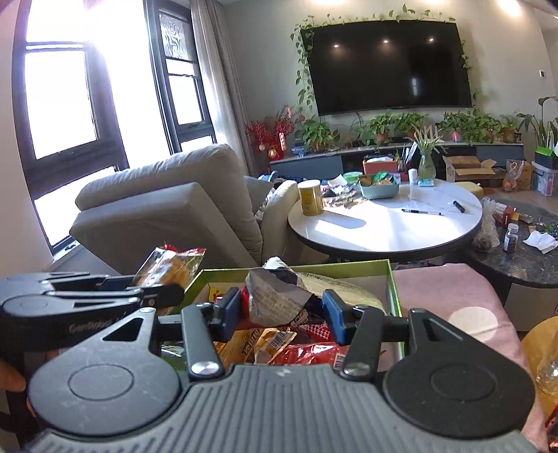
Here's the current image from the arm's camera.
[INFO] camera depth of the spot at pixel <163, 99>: 1.64 metres
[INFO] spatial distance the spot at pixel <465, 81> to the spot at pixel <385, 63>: 0.86 metres
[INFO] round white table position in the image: <384, 227>
